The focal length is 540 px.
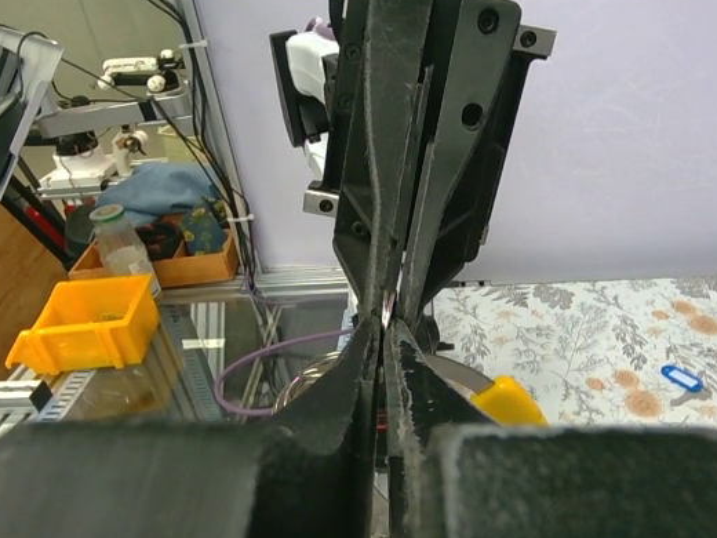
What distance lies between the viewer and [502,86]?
0.206 meters

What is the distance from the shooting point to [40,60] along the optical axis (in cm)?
57.2

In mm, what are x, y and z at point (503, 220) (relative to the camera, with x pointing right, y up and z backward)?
(228, 77, -836)

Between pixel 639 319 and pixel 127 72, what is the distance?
1705mm

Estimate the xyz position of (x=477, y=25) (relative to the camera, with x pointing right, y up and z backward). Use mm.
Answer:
(40, 82, -178)

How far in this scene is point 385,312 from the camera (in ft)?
0.500

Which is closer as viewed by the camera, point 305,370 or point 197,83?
point 305,370

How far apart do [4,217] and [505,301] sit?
7.372 feet

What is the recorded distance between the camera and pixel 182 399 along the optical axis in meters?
0.697

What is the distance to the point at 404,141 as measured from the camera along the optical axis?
17.5cm

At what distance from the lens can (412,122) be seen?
0.178 m

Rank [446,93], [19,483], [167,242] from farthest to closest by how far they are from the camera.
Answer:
[167,242], [446,93], [19,483]

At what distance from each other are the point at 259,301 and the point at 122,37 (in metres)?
1.860

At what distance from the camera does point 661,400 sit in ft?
1.949

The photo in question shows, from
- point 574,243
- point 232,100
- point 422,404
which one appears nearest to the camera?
point 422,404

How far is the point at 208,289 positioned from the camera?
0.901 m

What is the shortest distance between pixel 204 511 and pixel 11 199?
175.1 cm

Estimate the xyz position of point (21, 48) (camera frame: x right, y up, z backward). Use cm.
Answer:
(-37.0, 24.2, -60.5)

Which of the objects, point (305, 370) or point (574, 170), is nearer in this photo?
point (305, 370)

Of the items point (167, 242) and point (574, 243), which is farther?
point (167, 242)

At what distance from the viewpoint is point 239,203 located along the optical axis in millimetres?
843

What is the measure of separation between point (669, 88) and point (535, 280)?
34.5 cm

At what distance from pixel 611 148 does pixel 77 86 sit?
2297 mm
